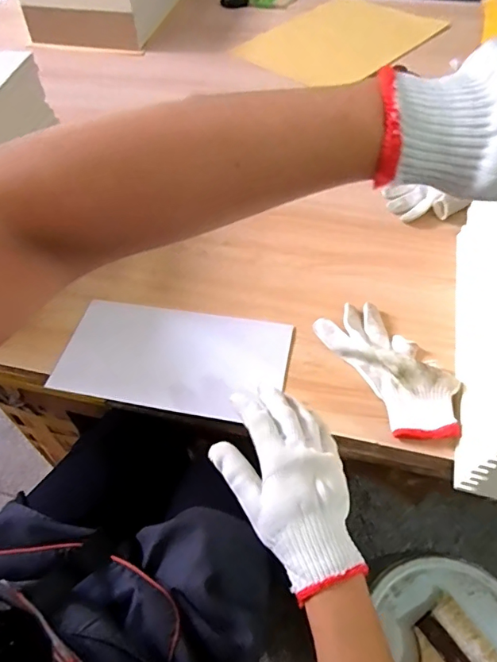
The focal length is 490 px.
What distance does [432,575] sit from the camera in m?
0.730

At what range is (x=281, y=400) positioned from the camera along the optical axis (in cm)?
45.2

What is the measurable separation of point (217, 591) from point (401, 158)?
478 millimetres

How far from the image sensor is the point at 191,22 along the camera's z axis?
1172 mm

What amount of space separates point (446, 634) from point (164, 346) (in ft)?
1.825

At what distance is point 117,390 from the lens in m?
0.543

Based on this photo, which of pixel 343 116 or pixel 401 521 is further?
pixel 401 521

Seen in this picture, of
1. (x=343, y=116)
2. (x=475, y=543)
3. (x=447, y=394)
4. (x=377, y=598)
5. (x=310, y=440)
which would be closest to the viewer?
(x=343, y=116)

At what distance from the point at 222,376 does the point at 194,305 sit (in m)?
0.124

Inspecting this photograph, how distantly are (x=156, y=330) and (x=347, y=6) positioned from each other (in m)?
1.062

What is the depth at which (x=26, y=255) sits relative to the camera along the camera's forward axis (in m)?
0.228

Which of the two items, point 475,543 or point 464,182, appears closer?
point 464,182

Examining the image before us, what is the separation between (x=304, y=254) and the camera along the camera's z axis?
0.662m

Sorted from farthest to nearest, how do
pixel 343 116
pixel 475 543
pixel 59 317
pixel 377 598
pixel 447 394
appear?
pixel 475 543 → pixel 377 598 → pixel 59 317 → pixel 447 394 → pixel 343 116

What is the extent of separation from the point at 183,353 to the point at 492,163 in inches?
15.51

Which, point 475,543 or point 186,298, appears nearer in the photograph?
point 186,298

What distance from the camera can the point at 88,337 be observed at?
0.579m

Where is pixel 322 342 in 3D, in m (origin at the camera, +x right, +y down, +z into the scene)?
(0.087, 0.014, 0.571)

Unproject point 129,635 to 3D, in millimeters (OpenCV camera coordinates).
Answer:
(-119, 303, 483)

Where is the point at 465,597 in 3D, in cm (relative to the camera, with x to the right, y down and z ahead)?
(31.6, 38.8, 70.9)

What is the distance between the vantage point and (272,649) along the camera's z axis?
3.469 feet

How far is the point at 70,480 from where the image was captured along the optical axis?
628 mm

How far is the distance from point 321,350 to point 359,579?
263 millimetres
